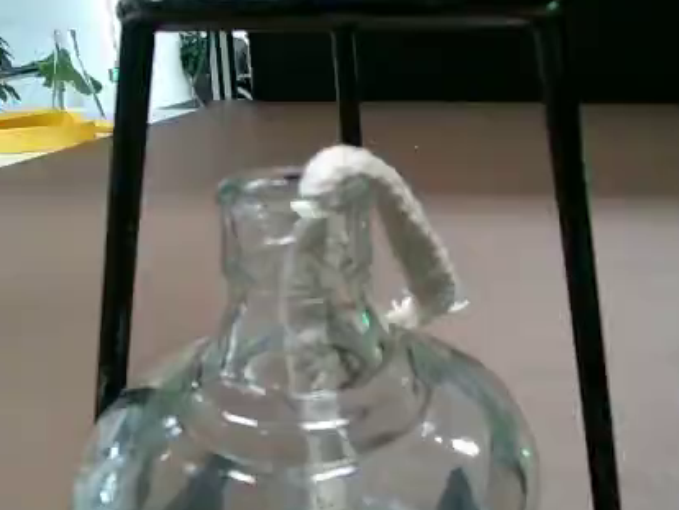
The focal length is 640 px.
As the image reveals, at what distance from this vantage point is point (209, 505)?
107 mm

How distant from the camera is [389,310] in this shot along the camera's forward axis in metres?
0.126

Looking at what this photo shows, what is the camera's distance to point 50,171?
2.155 feet

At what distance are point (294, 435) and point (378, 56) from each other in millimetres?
1191

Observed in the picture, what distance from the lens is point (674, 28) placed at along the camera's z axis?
112.9 centimetres

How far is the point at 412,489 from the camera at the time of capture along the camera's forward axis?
0.357 feet

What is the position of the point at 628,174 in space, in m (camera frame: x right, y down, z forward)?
(0.266, -0.074, 0.577)

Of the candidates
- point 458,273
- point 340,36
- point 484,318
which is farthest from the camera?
point 458,273

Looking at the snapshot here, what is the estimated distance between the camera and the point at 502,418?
0.129 m

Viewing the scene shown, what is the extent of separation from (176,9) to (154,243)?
13.25 inches

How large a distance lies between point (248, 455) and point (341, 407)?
1.8 centimetres

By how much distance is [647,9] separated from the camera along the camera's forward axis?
112.7 cm

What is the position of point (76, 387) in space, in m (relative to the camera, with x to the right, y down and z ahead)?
(-0.098, 0.050, 0.239)

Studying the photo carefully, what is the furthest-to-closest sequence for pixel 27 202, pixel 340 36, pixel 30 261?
pixel 27 202
pixel 30 261
pixel 340 36

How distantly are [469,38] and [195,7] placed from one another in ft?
3.896

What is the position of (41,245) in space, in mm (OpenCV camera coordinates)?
(-192, -6, 417)

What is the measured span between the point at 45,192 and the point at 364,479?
1.754ft

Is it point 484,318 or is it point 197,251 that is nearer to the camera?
point 484,318

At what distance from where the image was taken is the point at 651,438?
195mm

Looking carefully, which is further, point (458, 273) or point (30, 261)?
point (30, 261)

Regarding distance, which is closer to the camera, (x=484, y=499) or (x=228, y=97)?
(x=484, y=499)

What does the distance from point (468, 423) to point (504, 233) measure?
0.309 m

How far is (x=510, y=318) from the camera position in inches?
11.28
